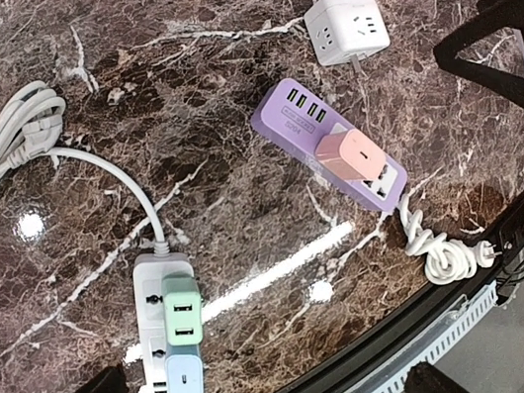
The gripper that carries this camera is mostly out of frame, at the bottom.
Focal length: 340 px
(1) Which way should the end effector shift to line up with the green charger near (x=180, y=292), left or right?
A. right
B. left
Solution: B
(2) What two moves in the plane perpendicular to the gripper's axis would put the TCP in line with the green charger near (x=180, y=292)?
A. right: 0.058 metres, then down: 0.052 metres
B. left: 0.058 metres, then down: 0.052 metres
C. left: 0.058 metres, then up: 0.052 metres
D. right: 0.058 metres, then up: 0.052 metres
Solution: B
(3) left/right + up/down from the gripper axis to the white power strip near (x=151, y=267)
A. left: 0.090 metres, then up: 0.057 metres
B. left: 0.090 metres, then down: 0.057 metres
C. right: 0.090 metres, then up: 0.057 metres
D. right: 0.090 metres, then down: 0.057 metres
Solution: B
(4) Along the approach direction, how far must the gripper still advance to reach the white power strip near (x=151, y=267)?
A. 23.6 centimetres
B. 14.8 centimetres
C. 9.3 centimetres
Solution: B
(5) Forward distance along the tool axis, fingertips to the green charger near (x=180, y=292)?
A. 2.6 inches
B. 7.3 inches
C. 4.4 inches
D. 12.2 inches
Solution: C
